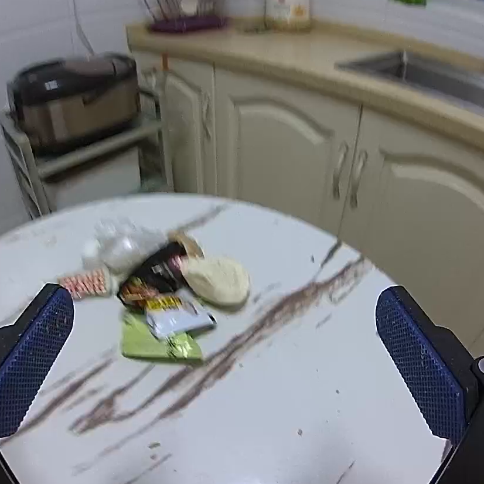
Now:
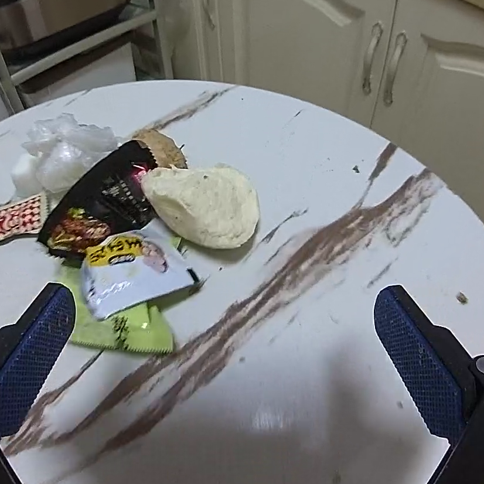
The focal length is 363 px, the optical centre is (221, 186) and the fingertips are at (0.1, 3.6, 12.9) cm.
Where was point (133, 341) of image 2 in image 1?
[178, 352]
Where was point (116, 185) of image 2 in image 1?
[161, 266]
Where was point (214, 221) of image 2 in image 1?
[223, 288]
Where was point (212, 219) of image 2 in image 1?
[222, 286]
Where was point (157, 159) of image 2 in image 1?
[188, 252]
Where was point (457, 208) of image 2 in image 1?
[381, 280]
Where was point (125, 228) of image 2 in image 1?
[167, 291]
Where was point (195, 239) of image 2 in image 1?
[211, 298]
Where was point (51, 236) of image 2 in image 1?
[122, 294]
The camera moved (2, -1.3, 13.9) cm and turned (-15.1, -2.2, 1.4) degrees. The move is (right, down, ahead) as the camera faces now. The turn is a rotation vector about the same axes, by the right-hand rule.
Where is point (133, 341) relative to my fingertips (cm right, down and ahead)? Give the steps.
Match in image 1: (178, 352)
Lens distortion: too large to triangulate
Depth ≈ 15.3 cm
Right of the camera ≈ -4.1 cm
Down from the camera ≈ 7.1 cm
Offset = (right, down, depth) - fingertips = (-4.1, 7.1, 15.3) - (0.1, 3.6, 12.9) = (-4.2, 3.5, 2.4) cm
Would the fingertips close on that exact spot? no
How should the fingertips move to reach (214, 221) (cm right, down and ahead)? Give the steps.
Match in image 1: (223, 288)
Lens distortion: too large to triangulate
Depth ≈ 18.8 cm
Right of the camera = (x - centre x) × depth / focal length = (214 - 221) × 18.8 / 363 = -0.4 cm
Down from the camera = (y - centre y) × depth / focal length = (221 - 186) × 18.8 / 363 = 1.8 cm
Offset = (right, down, depth) - fingertips = (-0.4, 1.8, 18.8) - (0.1, 3.6, 12.9) = (-0.5, -1.8, 5.9) cm
Would the fingertips close on that exact spot? no
